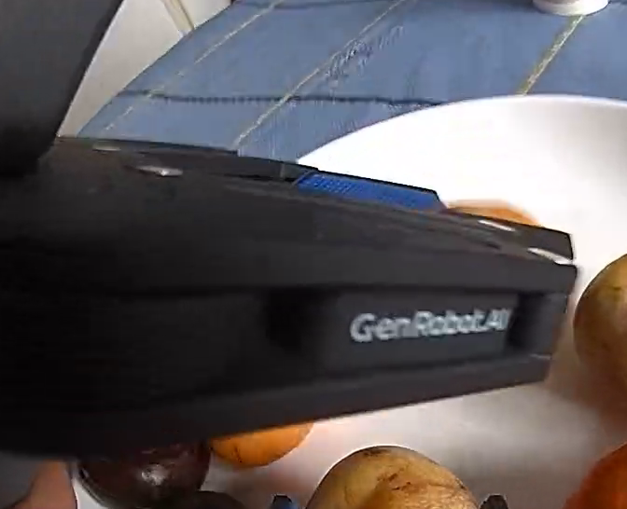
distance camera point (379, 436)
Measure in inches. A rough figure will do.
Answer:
6
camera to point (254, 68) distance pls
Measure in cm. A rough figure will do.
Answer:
44
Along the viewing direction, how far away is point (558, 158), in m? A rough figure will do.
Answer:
0.20
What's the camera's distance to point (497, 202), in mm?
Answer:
207
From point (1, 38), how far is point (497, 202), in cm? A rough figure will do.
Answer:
19
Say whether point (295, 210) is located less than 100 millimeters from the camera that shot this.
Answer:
yes
